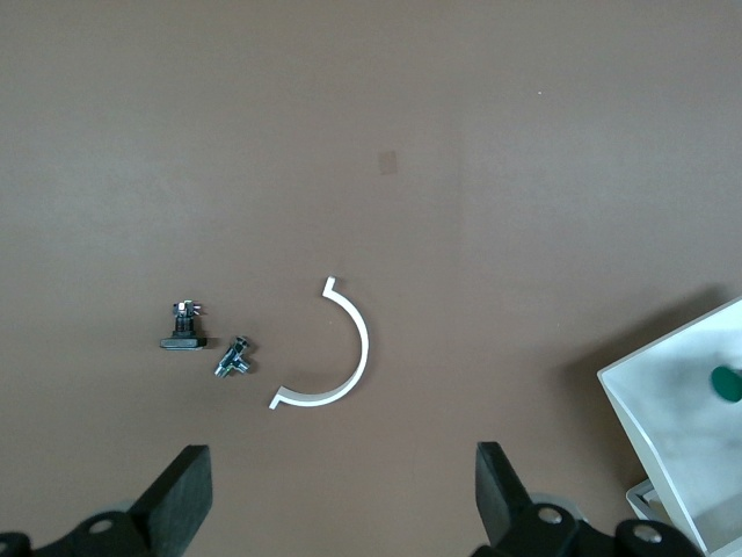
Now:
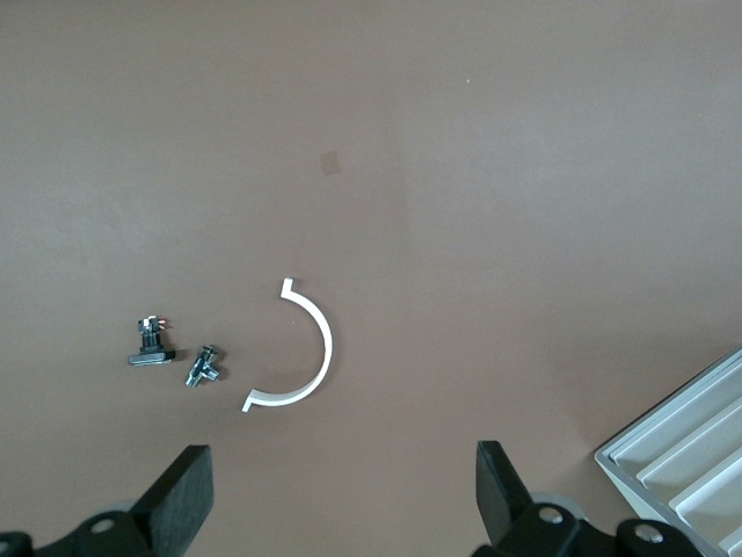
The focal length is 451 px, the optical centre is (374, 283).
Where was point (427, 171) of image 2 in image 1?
[487, 181]
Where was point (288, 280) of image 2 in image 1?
[330, 278]
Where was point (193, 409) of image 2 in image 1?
[218, 399]
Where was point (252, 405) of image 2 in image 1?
[279, 403]
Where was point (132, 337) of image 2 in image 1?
[166, 319]
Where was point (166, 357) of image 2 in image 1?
[198, 344]
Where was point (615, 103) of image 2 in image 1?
[691, 131]
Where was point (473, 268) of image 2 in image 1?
[523, 287]
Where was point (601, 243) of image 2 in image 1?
[658, 275]
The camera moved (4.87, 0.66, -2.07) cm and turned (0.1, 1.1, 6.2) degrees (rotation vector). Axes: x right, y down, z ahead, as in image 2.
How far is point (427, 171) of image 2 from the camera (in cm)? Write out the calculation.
Match in image 1: (487, 181)
Lens distortion: small
Without the rotation = (487, 181) rotated by (-0.1, -1.1, -6.2) degrees = (466, 171)
Shift in x = 466 - 427 = 39 px
Pixels from centre = 466 - 374 = 92 px
Depth = (focal length * move right - pixels from centre * move ahead) / shift = (451 * 4.87 - 92 * (-2.07)) / 39 = (2196.37 - (-190.44)) / 39 = 2386.81 / 39 = 61.2 cm
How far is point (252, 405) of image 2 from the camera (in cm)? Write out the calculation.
Match in image 1: (279, 403)
Lens distortion: small
Without the rotation = (279, 403) rotated by (-0.1, -1.1, -6.2) degrees = (284, 414)
Shift in x = 284 - 252 = 32 px
Pixels from centre = 284 - 374 = -90 px
Depth = (focal length * move right - pixels from centre * move ahead) / shift = (451 * 4.87 - (-90) * (-2.07)) / 32 = (2196.37 - 186.3) / 32 = 2010.07 / 32 = 62.8 cm
